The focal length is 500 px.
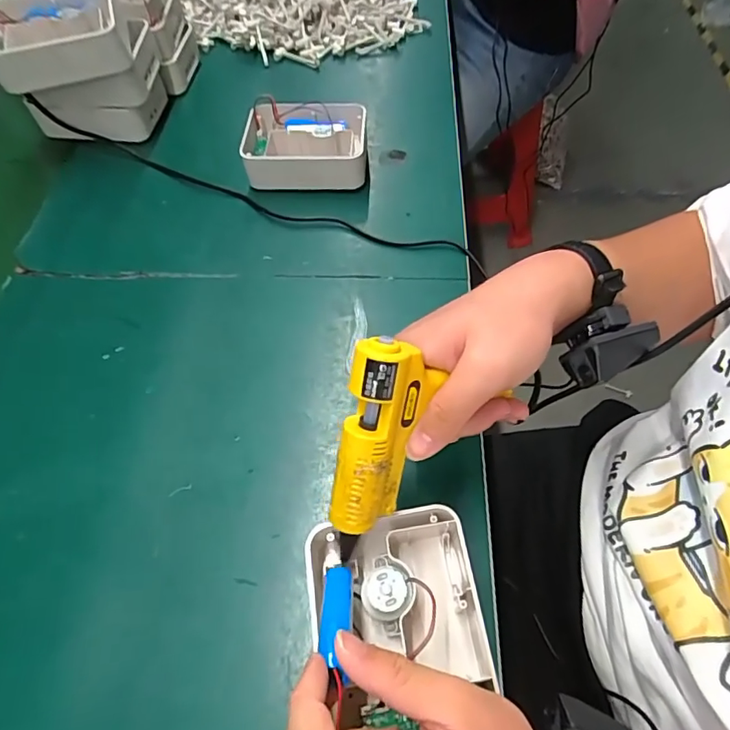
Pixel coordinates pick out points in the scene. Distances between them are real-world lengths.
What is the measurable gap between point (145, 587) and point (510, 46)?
113.2 cm

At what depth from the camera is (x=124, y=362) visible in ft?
1.467

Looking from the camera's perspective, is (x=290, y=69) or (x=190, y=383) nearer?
(x=190, y=383)

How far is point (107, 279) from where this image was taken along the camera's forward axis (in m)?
0.501

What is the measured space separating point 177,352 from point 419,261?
23.9 centimetres

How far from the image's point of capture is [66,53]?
509 mm

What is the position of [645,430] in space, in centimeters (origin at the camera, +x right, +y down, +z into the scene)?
(25.0, 5.9, 43.0)

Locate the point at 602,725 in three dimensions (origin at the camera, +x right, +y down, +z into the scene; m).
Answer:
(0.131, 0.199, 0.264)

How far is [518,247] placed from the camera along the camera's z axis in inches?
59.04

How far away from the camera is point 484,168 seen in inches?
64.58

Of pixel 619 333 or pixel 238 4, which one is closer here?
pixel 619 333

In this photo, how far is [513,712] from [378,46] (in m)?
0.780

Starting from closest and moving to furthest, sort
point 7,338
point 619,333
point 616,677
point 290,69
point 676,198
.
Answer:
point 619,333 < point 616,677 < point 7,338 < point 290,69 < point 676,198

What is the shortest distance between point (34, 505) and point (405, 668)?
11.65 inches

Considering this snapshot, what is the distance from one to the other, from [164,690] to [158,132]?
1.907 feet

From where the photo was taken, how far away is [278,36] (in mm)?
703

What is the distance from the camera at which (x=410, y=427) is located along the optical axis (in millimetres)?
290

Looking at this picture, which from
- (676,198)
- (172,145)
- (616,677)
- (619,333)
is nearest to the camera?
(619,333)

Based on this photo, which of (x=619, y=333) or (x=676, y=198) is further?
(x=676, y=198)

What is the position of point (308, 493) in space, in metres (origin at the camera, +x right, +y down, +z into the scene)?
(-0.041, 0.096, 0.375)

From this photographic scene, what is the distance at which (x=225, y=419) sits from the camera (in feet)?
1.350

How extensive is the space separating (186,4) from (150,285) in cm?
52.0

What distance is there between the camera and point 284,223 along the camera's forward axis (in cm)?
52.9
